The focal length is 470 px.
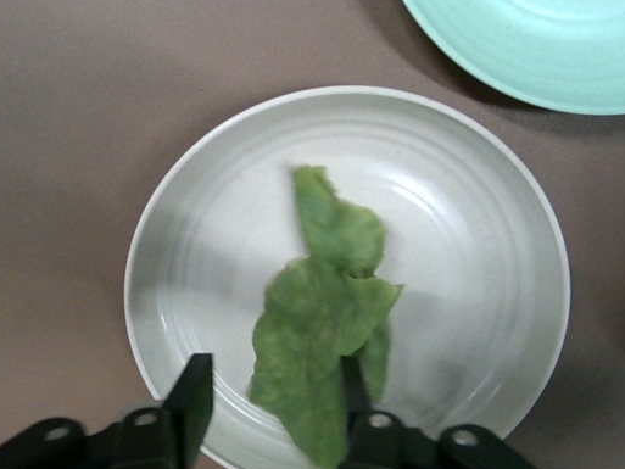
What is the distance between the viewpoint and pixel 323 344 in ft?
0.686

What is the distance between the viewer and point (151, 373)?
0.217m

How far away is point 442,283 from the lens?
22.4cm

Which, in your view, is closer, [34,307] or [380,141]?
[380,141]

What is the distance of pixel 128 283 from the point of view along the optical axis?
0.202m

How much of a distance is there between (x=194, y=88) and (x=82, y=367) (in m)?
0.155

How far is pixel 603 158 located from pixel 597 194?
16 mm

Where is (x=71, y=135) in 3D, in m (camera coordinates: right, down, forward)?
(-0.112, -0.046, 0.214)

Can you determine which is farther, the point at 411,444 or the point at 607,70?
the point at 607,70

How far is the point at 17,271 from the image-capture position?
23.1 centimetres

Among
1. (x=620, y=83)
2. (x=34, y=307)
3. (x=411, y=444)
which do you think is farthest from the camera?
(x=34, y=307)

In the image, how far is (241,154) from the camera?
20.2 cm

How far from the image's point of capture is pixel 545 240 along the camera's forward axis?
20.7 cm

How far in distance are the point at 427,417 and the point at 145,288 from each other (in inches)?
5.93

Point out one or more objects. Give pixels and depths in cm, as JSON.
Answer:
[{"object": "plate", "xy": [466, 249], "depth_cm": 22.0}, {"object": "lettuce", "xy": [321, 310], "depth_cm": 21.1}]

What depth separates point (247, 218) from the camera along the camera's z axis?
216 millimetres

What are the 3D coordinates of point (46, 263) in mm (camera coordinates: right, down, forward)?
(-131, 14, 230)

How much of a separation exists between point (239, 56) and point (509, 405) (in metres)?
0.202
